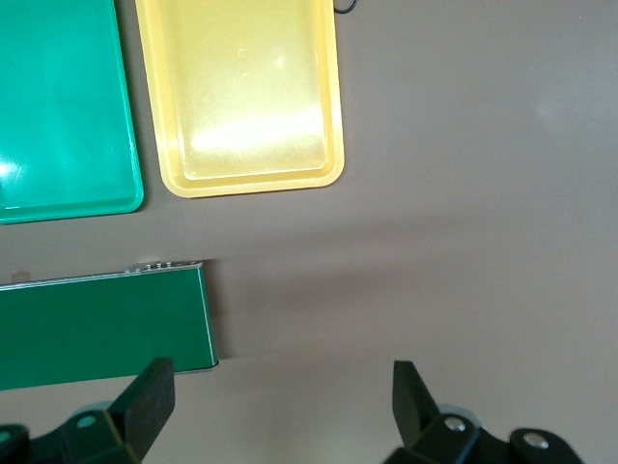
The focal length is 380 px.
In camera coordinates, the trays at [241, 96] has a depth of 21.4 in.
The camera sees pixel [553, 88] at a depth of 21.7 in.
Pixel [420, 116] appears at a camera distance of 21.8 in.
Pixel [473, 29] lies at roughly 21.1 in from the camera.
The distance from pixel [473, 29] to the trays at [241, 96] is 13.8 in.
